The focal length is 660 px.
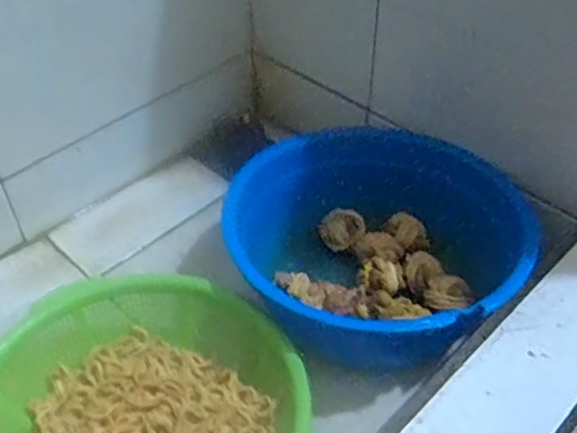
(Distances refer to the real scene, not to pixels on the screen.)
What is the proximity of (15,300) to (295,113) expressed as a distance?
455 millimetres

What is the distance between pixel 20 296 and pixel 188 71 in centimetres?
36.1

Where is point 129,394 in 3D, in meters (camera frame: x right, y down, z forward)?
(-0.149, 0.167, 0.624)

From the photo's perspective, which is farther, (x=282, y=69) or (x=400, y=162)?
(x=282, y=69)

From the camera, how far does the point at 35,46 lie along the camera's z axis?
721mm

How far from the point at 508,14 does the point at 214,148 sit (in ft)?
1.542

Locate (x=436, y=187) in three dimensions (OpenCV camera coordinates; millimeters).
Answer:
(172, -34, 771)

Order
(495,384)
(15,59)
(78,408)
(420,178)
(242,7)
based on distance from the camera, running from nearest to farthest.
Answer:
(495,384) < (78,408) < (15,59) < (420,178) < (242,7)

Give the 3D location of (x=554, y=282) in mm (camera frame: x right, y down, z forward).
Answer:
(263, 66, 656)

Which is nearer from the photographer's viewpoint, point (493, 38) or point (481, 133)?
point (493, 38)

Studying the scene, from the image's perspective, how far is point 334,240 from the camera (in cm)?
80.8

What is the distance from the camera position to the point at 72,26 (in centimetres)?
74.4

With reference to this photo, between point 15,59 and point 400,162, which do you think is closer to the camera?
point 15,59

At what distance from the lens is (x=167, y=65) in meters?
0.868

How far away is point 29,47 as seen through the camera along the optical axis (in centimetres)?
71.4

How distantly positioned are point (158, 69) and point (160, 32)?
48 mm

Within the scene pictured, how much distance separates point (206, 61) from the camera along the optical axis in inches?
35.77

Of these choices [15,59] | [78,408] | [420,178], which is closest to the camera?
[78,408]

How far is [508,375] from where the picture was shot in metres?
0.578

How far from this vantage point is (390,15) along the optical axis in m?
0.765

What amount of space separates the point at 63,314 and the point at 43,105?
0.839 ft

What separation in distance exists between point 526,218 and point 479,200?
61 millimetres

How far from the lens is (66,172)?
82.9 centimetres
